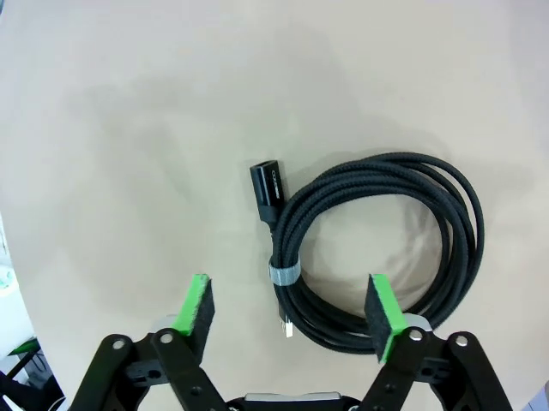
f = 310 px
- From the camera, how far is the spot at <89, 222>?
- 20.7 cm
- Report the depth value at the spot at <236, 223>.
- 18.4 cm
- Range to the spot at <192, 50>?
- 15.2 cm
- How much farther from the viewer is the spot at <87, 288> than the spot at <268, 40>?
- 9.0 cm
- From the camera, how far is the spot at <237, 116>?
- 16.2 cm
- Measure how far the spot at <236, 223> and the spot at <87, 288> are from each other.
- 16.2 cm
